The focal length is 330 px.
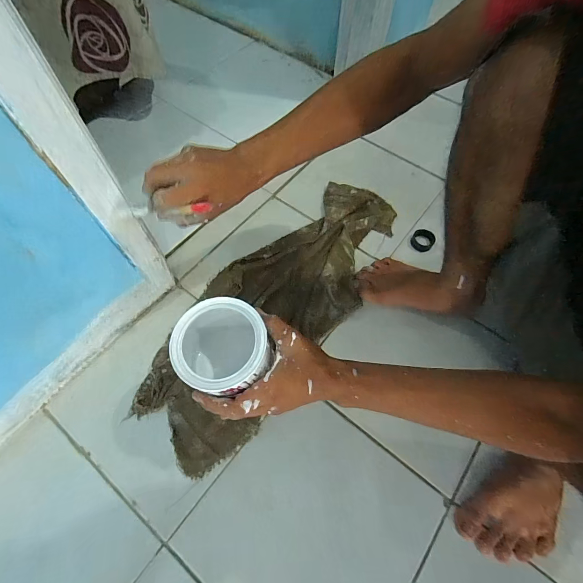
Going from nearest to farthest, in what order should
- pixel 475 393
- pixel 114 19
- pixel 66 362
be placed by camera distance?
pixel 475 393, pixel 66 362, pixel 114 19

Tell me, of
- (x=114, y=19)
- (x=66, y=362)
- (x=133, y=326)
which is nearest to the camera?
(x=66, y=362)

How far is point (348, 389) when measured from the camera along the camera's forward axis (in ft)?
1.27

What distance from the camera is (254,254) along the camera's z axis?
2.265ft

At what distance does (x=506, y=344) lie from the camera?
2.054 ft

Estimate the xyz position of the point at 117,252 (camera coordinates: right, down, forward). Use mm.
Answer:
(-263, -59, 502)

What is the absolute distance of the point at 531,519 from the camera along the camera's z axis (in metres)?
0.48

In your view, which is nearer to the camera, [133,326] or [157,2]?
[133,326]

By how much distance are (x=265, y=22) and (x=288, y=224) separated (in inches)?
28.99

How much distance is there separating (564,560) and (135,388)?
27.73 inches

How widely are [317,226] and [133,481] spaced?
56.8cm

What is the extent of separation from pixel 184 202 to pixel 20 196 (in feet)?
0.54

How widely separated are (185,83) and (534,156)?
3.101 feet

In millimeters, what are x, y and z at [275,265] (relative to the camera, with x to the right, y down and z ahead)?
(-33, -53, 677)

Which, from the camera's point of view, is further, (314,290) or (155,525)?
(314,290)

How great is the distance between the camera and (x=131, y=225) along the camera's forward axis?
0.48 meters

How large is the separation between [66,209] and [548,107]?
497 millimetres

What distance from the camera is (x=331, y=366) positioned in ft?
1.28

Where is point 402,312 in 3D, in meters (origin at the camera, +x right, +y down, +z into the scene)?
(0.216, 0.040, 0.644)

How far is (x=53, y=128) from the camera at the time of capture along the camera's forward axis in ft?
1.12

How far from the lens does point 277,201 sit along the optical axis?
2.504 ft

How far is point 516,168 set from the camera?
1.028 feet

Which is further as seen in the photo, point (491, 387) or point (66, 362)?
point (66, 362)
